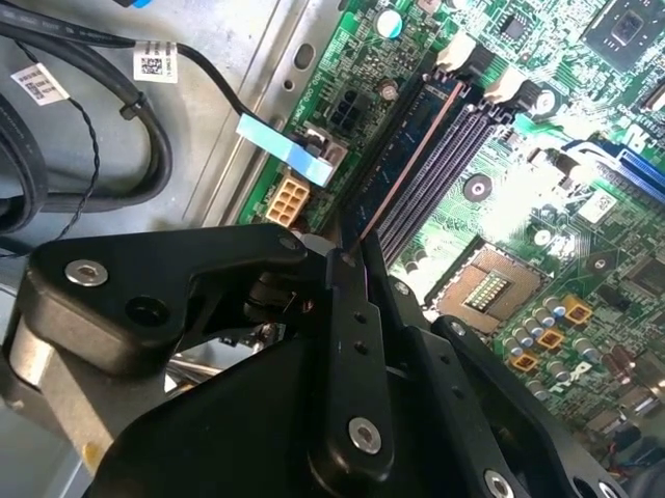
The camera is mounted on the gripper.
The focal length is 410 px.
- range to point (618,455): 21.9 centimeters
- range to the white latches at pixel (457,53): 12.6 centimeters
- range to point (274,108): 16.0 centimeters
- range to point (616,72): 14.9 centimeters
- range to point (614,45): 14.4 centimeters
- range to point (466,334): 11.4 centimeters
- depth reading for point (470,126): 15.1 centimeters
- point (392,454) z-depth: 6.2 centimeters
